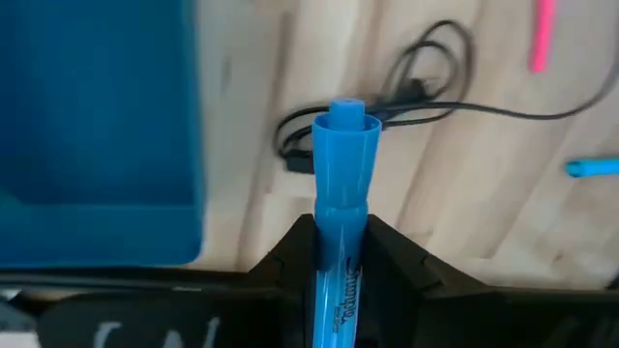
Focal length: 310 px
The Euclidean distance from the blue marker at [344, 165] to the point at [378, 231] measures 23 mm.
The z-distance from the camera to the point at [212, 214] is 299 mm.
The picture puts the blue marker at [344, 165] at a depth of 81 mm.
